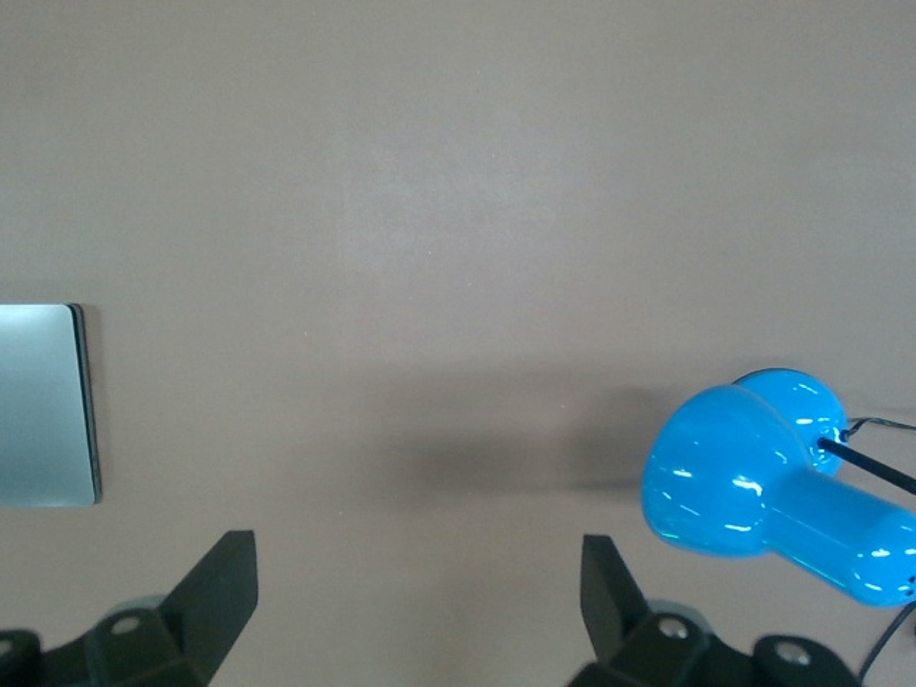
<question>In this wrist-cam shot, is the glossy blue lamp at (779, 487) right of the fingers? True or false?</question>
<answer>true</answer>
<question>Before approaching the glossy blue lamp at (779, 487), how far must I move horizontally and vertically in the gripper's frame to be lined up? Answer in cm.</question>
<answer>right: 19.0; down: 3.6</answer>
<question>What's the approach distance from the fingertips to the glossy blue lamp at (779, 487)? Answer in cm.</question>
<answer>14.0</answer>
